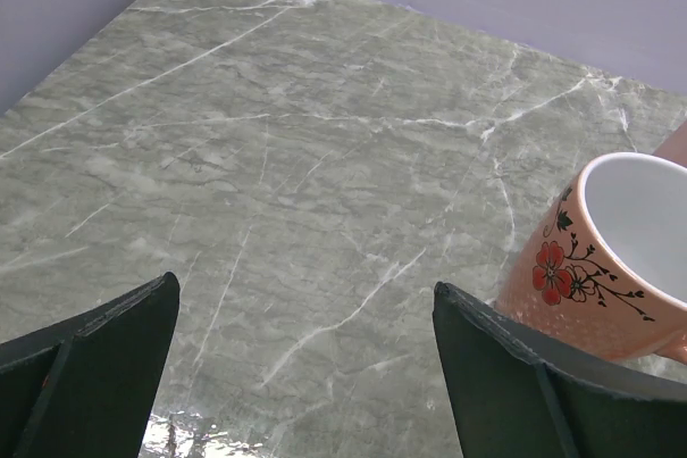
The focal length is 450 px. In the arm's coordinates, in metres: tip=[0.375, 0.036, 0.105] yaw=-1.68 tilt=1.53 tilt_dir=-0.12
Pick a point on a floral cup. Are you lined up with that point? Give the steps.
Floral cup: pixel (596, 263)
Where the gripper would land, going straight down: (281, 381)
Gap right in the image ≈ 0.110 m
Gap up in the image ≈ 0.018 m
Image right, in the arm's axes = (cos(yaw), sin(yaw)) = (cos(-1.68), sin(-1.68)) = (-0.109, -0.994)
Image up, in the arm's axes = (-sin(yaw), cos(yaw)) = (0.994, -0.109)
Move = gap right × image right + gap up × image up = 0.110 × (-0.109, -0.994) + 0.018 × (0.994, -0.109) = (0.006, -0.111) m
Target = tip + move = (0.375, 0.036) + (0.006, -0.111) = (0.381, -0.075) m
Distance to move = √(0.006² + (-0.111)²) = 0.111 m
Lined up (within 0.02 m)? 0.111 ≥ 0.02, so no
